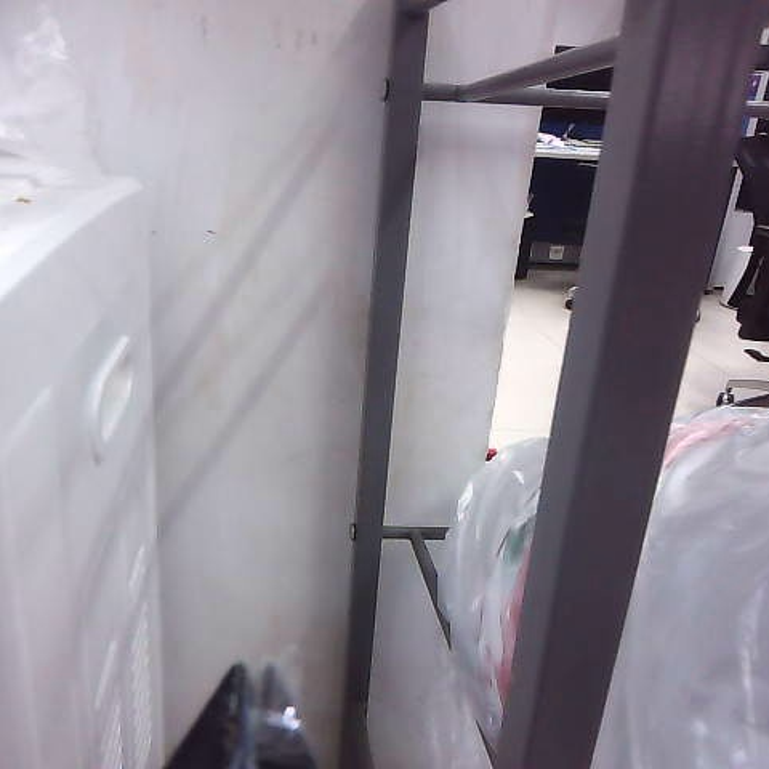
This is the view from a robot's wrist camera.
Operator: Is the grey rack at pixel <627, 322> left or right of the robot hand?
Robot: Right.
